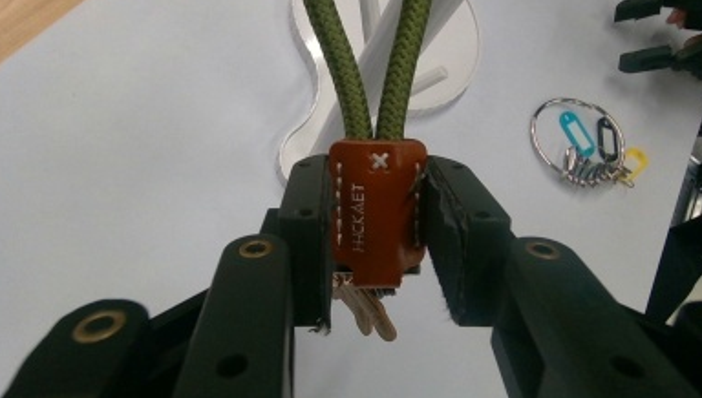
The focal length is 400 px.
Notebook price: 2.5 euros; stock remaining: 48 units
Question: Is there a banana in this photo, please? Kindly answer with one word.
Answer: No

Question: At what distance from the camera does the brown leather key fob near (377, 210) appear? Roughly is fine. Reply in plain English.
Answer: Relative to the camera, the brown leather key fob near (377, 210) sits at a depth of 4 inches.

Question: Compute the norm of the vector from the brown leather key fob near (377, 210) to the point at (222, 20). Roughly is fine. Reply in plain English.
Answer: From the brown leather key fob near (377, 210) to the point at (222, 20) it is 10 inches.

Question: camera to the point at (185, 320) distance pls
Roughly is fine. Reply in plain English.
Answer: In camera coordinates, the point at (185, 320) has a depth of 3 inches.

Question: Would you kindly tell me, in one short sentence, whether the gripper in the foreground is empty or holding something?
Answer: The gripper is holding something between its jaws.

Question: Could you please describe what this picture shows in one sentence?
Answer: A dark robotic gripper holds a brown leather piece with a green braided cord above a white surface, with a clear plastic-like object and a metal ring of small colourful tags nearby.

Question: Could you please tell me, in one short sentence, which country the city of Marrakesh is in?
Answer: Marrakesh is in Morocco.

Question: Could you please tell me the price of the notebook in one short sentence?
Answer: The notebook costs 2.5 euros.

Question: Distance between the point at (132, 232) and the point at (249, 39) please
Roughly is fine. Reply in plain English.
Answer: The point at (132, 232) and the point at (249, 39) are 6 inches apart.

